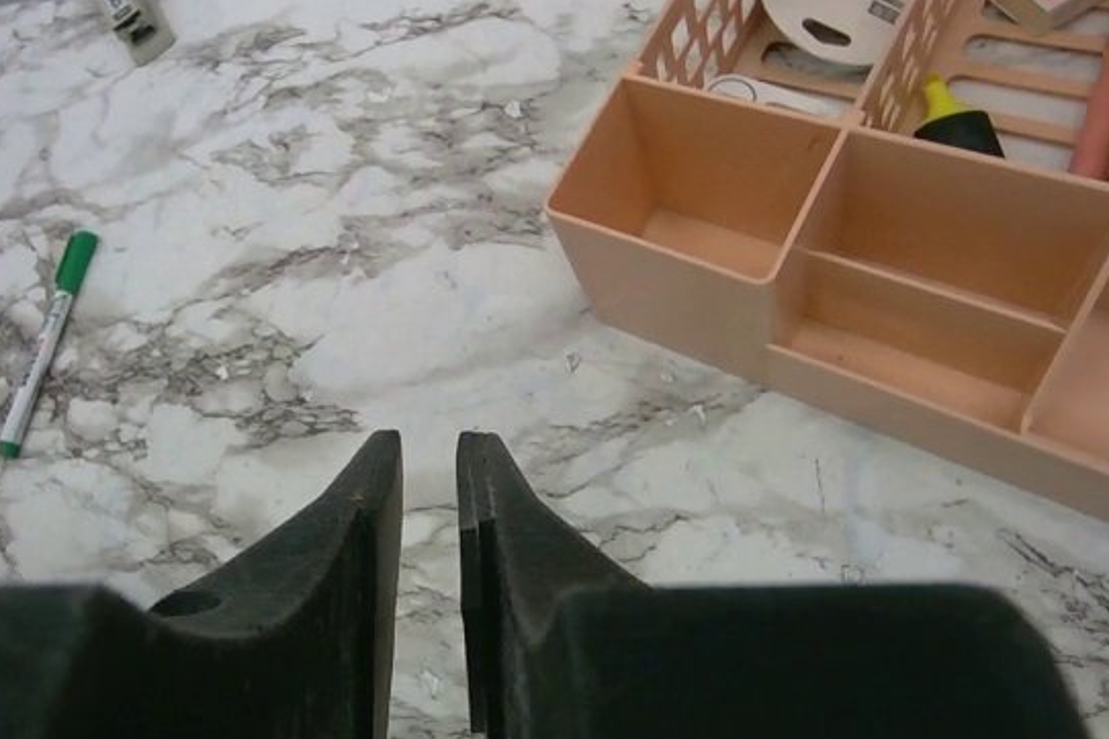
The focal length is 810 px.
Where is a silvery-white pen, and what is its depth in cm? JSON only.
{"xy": [80, 246], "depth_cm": 48.3}
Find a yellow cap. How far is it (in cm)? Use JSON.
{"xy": [944, 103], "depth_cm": 32.4}
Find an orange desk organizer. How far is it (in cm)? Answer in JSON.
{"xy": [917, 287], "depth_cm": 25.6}
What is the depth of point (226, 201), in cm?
46.9
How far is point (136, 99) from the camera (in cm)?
54.0
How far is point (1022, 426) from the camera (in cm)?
24.6
